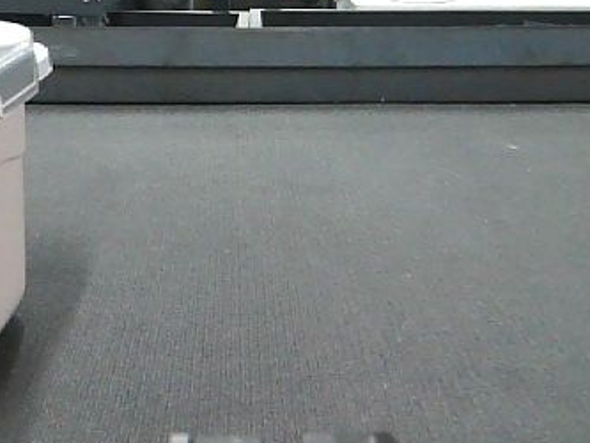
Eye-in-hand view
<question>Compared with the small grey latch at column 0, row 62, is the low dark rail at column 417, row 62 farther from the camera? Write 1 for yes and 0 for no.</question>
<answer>1</answer>
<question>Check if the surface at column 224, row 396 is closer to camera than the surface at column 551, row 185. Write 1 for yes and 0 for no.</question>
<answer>1</answer>
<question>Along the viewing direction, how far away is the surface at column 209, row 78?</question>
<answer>By my estimate, the surface at column 209, row 78 is 97.3 cm from the camera.</answer>
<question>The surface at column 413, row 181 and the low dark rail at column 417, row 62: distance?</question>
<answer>A straight line from the surface at column 413, row 181 to the low dark rail at column 417, row 62 would be 29.7 cm long.</answer>
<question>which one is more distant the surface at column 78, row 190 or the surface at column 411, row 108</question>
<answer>In terms of distance to the camera, between the surface at column 78, row 190 and the surface at column 411, row 108 the larger belongs to the surface at column 411, row 108.</answer>
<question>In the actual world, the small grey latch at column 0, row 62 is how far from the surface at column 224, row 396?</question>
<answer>The distance separating the small grey latch at column 0, row 62 and the surface at column 224, row 396 is roughly 17.8 cm.</answer>
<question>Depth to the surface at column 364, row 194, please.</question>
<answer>Relative to the camera, the surface at column 364, row 194 sits at a depth of 69.3 cm.</answer>
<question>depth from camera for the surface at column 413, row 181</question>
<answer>From the lens, the surface at column 413, row 181 is about 72.2 cm away.</answer>
